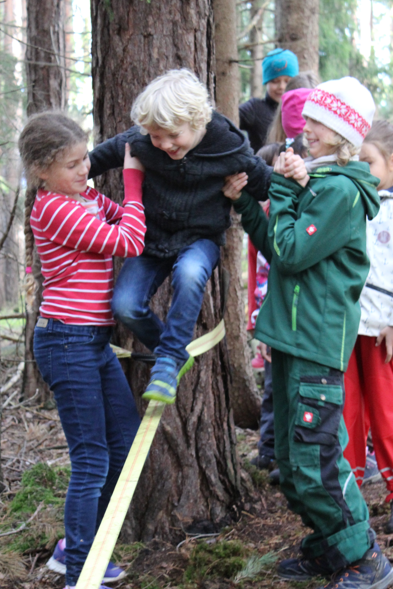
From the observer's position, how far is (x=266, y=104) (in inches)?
222

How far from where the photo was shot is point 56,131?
9.09 feet

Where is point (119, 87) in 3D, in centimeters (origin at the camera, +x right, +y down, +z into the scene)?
(-38, -103, 330)

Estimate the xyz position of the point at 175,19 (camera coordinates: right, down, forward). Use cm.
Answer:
(-10, -134, 324)

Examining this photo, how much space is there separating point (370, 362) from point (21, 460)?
2.68m

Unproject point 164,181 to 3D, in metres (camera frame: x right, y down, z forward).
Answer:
(-0.14, -0.49, 2.85)

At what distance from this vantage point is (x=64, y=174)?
2.80 metres

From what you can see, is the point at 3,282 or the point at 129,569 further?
the point at 3,282

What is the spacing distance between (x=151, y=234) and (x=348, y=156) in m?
0.91

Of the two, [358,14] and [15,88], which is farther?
[358,14]

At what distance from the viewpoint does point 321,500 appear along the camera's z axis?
2.69 meters

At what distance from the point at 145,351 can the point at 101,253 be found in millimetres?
725

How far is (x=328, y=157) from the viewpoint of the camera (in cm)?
282

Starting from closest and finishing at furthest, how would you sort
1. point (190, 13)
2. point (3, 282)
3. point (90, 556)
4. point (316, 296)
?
point (90, 556)
point (316, 296)
point (190, 13)
point (3, 282)

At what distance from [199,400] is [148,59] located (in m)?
1.73

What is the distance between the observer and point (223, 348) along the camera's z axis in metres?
3.57

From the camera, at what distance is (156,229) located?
9.57ft

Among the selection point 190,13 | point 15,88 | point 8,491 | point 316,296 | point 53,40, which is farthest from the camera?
point 15,88

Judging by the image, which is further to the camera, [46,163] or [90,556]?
[46,163]

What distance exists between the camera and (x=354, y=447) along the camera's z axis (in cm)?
359

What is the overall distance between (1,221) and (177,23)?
9294 millimetres

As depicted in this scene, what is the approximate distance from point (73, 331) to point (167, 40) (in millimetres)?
1507

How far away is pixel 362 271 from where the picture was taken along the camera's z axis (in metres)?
2.84
